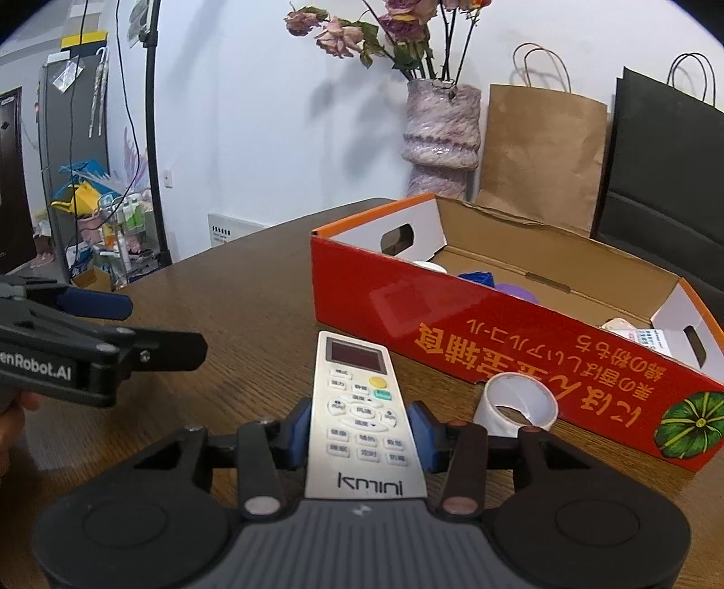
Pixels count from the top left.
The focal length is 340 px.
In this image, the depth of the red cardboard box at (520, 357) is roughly 0.177 m.
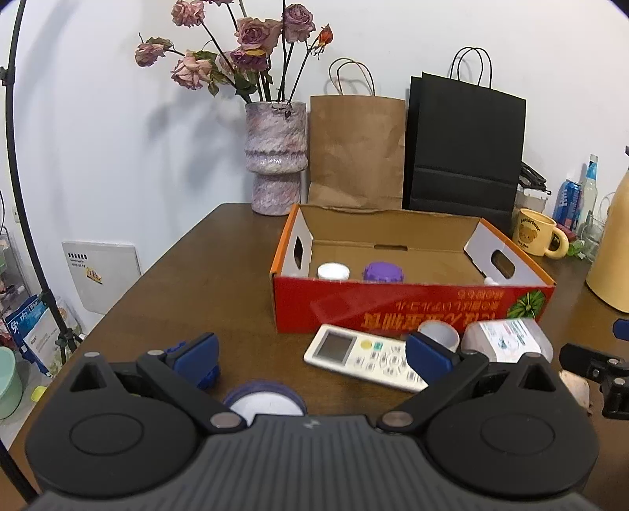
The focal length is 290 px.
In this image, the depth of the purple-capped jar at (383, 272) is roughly 0.377 m.
